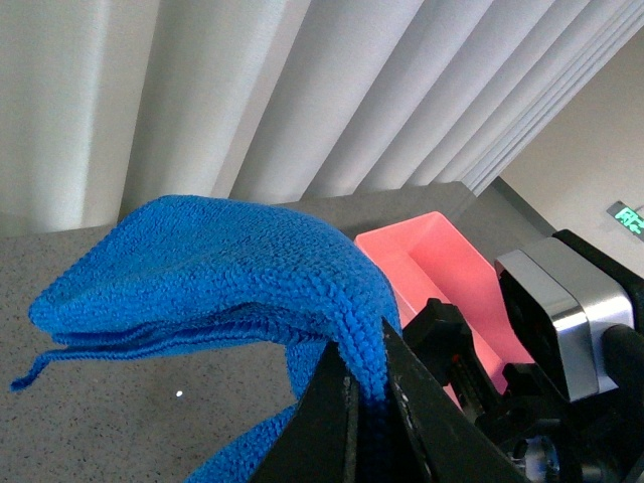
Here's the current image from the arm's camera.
**Question:** Verify: the point at (347,450) has smaller depth from the camera than the point at (532,91). (Y/N)
**Answer:** Y

**Question:** Which has the lower depth value, the point at (112,197) or the point at (229,267)? Tell me briefly.
**Answer:** It looks like the point at (229,267) is nearer.

**Question:** Looking at this photo, is the point at (188,275) or the point at (448,67) farther from where the picture was taken? Tell me briefly.
**Answer:** the point at (448,67)

**Question:** Along the viewing direction, how far away is the point at (356,219)? I need it in centimeters. Tell me briefly.
**Answer:** About 76.9cm from the camera.

**Question:** What's the spatial distance between the point at (448,67) and the point at (356,219)? I need it in centimeters. Tell me briefly.
**Answer:** Around 30.8cm.

**Question:** The point at (188,275) and the point at (112,197): distance? I need it in centimeters. Tell me briefly.
**Answer:** I'd say 44.2cm.

